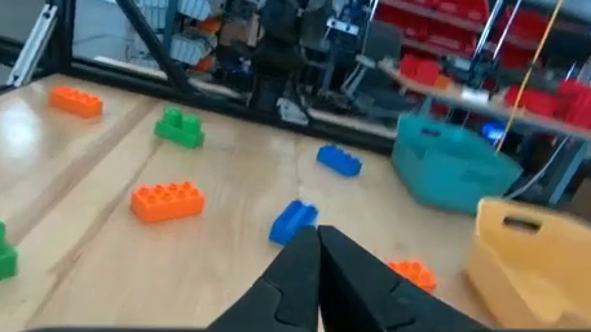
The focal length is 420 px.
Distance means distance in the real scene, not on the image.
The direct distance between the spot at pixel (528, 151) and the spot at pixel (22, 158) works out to 4.01 m.
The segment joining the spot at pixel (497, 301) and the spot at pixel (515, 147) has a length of 3.86 m.
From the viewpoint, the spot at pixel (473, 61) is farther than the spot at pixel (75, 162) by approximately 2.15 m.
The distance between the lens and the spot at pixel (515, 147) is 3.80 m.
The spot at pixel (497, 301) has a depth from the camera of 0.38 m.
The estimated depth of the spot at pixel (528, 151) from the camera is 3.70 m.
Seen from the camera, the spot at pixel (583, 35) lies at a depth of 3.89 m.
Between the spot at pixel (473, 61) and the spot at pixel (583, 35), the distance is 2.08 m.
